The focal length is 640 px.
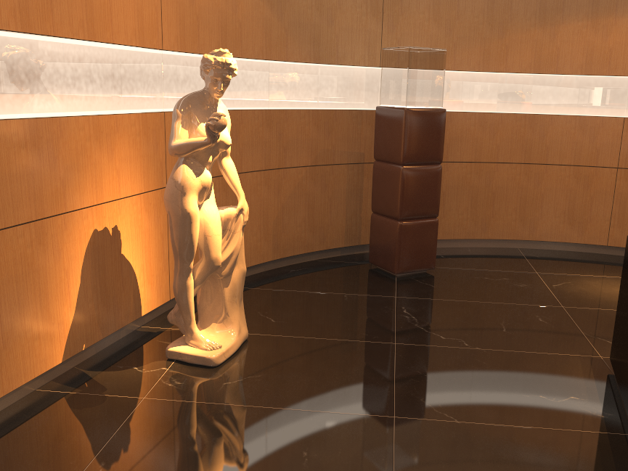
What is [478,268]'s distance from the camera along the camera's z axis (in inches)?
242

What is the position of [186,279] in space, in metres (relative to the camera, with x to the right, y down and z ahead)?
(-0.75, 0.26, 3.84)

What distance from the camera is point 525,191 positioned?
6.80 m

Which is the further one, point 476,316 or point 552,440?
point 476,316

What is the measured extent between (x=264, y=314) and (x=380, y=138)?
201cm

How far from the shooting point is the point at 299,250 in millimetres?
6087

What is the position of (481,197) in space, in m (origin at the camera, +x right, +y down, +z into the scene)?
(1.79, -0.41, 6.81)

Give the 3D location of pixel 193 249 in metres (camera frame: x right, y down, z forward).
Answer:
(-0.70, 0.08, 3.77)

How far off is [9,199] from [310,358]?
192cm

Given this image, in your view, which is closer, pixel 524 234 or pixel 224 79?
pixel 224 79

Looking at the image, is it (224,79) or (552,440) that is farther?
(224,79)

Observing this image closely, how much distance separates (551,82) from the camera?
6544mm

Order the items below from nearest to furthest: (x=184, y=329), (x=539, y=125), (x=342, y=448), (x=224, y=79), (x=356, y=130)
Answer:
(x=342, y=448)
(x=224, y=79)
(x=184, y=329)
(x=356, y=130)
(x=539, y=125)

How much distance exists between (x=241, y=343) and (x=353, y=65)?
309cm

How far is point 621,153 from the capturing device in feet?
21.4

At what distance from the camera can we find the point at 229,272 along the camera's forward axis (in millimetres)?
4049

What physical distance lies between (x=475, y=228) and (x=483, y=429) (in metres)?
3.95

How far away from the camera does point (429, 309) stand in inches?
195

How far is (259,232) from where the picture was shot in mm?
5671

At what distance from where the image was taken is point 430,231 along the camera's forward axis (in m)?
5.81

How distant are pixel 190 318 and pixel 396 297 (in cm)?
193

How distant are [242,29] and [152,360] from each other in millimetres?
2706

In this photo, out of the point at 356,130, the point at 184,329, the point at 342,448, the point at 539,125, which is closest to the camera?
the point at 342,448
